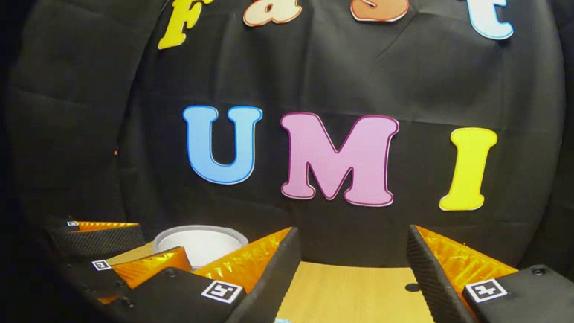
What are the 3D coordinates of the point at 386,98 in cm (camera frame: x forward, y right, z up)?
(71.9, 32.6, 23.6)

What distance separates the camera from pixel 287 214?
0.91m

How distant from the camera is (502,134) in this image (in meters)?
0.59

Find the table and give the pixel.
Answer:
(366, 307)

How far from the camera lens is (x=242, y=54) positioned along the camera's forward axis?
85.9cm

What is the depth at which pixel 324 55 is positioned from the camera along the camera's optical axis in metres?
0.75

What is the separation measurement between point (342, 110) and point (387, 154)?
23.0 cm

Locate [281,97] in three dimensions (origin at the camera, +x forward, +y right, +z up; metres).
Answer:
(0.830, -0.026, 0.257)

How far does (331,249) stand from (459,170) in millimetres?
591

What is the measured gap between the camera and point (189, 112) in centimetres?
96.8

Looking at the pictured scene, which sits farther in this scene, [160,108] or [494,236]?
[160,108]

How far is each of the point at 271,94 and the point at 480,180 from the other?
0.85 m

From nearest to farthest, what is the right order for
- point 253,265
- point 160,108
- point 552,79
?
point 253,265
point 552,79
point 160,108

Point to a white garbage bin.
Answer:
(200,242)

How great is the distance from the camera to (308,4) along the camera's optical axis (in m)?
0.73

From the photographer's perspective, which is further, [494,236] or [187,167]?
[187,167]

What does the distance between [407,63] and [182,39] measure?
102.6 cm

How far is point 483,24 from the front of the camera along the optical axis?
523 mm

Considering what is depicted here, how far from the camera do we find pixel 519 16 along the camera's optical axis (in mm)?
431
